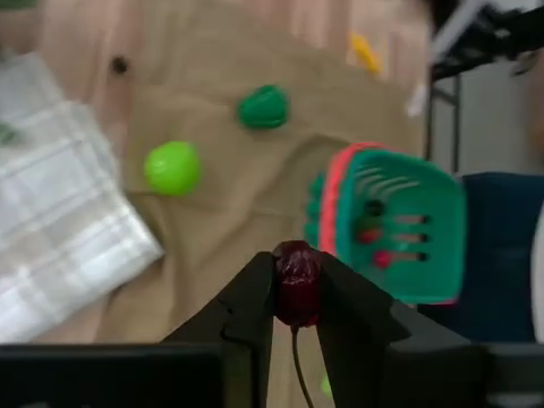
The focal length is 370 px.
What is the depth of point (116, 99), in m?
0.339
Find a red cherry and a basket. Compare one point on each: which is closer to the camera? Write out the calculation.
Red cherry: pixel (297, 277), depth ≈ 9.3 cm
Basket: pixel (388, 220), depth ≈ 53.5 cm
Depths: 9.3 < 53.5
Closer: red cherry
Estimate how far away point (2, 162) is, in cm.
27.2
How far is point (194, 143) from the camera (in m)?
0.378
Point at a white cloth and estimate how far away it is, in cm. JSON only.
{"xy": [27, 238], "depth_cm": 27.9}
